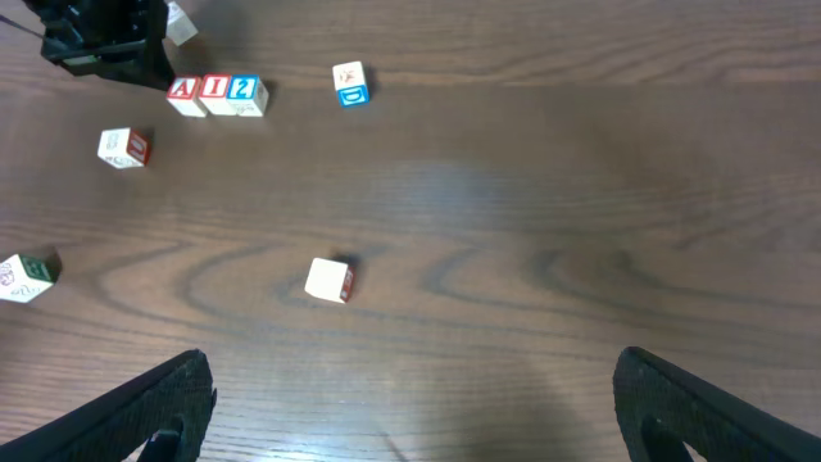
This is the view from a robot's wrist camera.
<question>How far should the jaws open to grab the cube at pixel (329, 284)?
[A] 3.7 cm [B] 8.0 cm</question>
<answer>A</answer>
